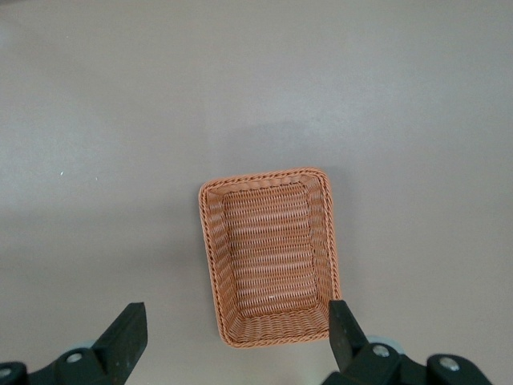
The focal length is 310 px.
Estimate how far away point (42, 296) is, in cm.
67.8
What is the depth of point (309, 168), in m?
0.565
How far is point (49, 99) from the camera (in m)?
0.622
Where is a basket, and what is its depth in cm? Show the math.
Location: (268, 222)
Opposite edges: (261, 173), (283, 342)
Size in the image = sqrt((283 - 261)^2 + (342 - 173)^2) = 170 px
True size: about 33.9 cm
Depth = focal length * true size / size in the image = 310 * 33.9 / 170 = 61.8 cm
